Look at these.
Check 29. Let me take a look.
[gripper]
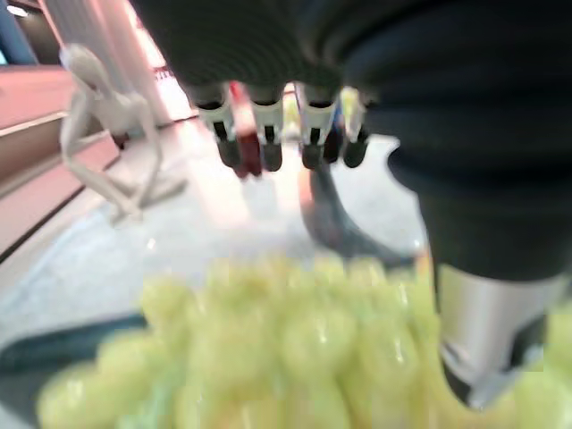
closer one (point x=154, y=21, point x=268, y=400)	Point x=154, y=21.
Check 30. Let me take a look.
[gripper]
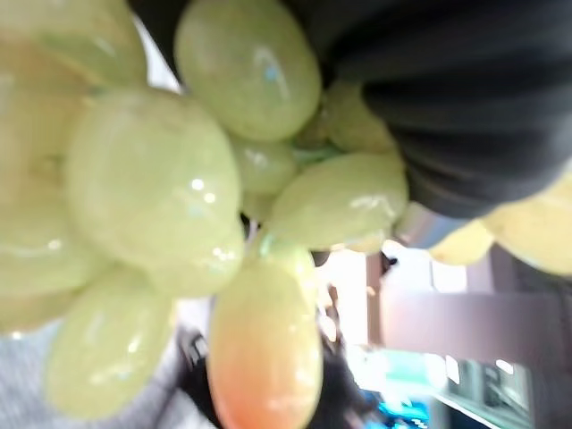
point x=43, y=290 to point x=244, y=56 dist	7.1 cm.
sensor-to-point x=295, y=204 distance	9.2 cm.
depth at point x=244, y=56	6.1 cm.
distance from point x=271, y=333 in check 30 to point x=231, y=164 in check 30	4.5 cm.
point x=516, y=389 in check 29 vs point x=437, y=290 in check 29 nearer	Point x=437, y=290 in check 29.
